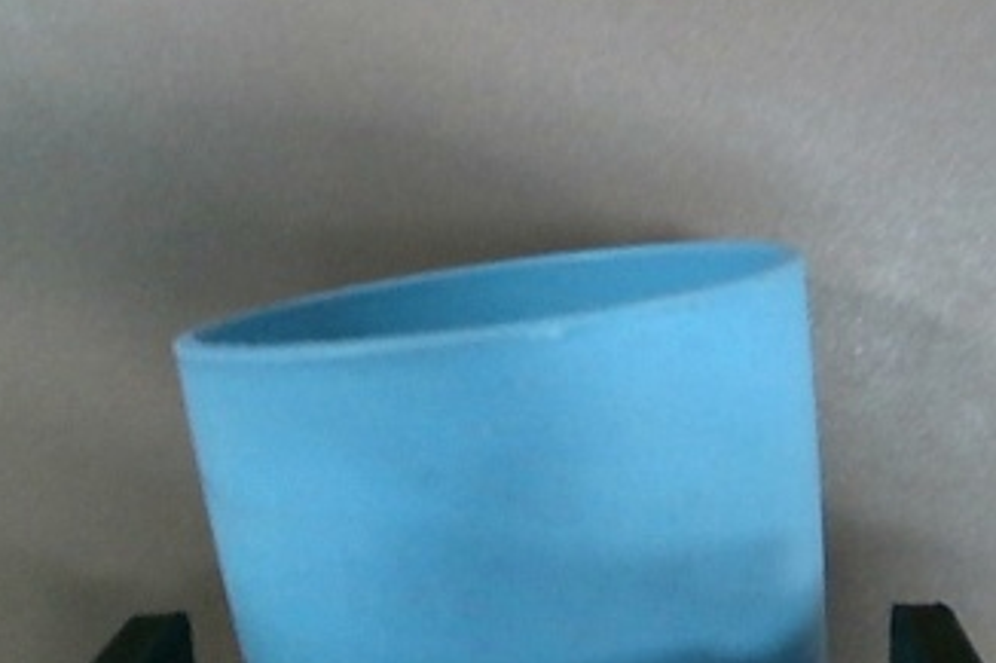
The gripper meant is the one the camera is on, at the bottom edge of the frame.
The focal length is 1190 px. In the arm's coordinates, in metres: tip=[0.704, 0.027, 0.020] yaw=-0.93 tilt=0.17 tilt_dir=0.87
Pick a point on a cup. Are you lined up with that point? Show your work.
Cup: at (530, 603)
Spot straight below the gripper: (547, 636)
Offset right in the image ≈ 0.003 m
Offset up in the image ≈ 0.017 m
Image right, in the arm's axes = (cos(yaw), sin(yaw)) = (cos(-0.93), sin(-0.93)) = (0.598, -0.802)
Image up, in the arm's axes = (-sin(yaw), cos(yaw)) = (0.802, 0.598)
Move = offset right × image right + offset up × image up = 0.003 × (0.598, -0.802) + 0.017 × (0.802, 0.598) = (0.015, 0.008) m
Goal = tip + move = (0.704, 0.027) + (0.015, 0.008) = (0.719, 0.035) m
Length of the move = √(0.015² + 0.008²) = 0.017 m
Lined up (within 0.02 m)? 0.017 < 0.02, so yes
